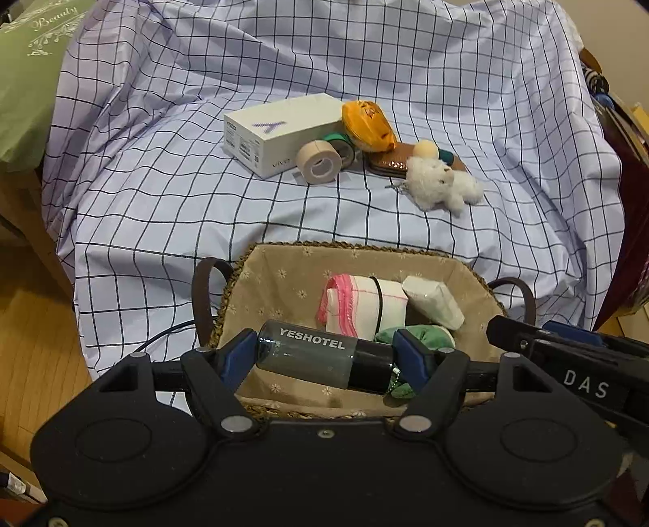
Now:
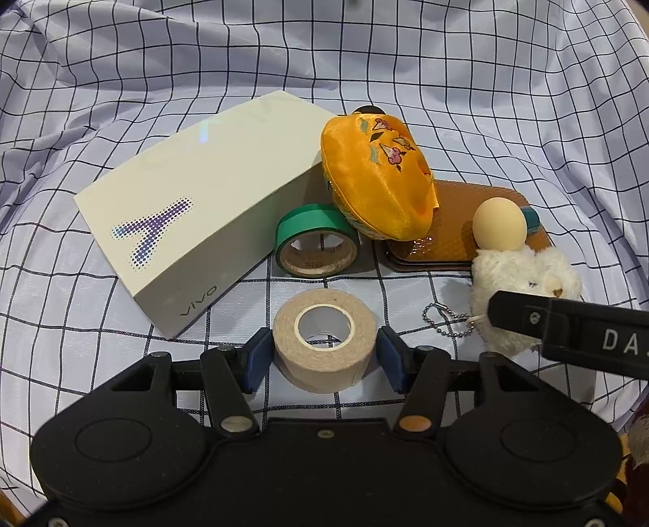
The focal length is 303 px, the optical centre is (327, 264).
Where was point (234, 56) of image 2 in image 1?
[296, 72]
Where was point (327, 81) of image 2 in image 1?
[351, 95]
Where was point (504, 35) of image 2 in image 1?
[467, 68]
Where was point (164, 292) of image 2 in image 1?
[273, 147]
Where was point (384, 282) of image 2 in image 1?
[366, 176]
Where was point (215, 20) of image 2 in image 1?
[287, 49]
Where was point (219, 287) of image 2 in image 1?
[290, 161]
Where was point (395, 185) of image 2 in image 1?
[369, 123]
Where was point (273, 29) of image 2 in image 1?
[321, 59]
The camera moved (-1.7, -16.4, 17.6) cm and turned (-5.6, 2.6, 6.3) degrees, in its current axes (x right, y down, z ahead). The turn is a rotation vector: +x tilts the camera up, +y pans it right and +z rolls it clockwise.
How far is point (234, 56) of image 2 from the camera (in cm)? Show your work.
In image 1: (296, 72)
Lens distortion: too large to triangulate
Estimated depth: about 26.7 cm
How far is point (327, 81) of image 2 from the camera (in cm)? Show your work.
In image 1: (351, 95)
Lens distortion: too large to triangulate
Estimated depth: about 32.2 cm
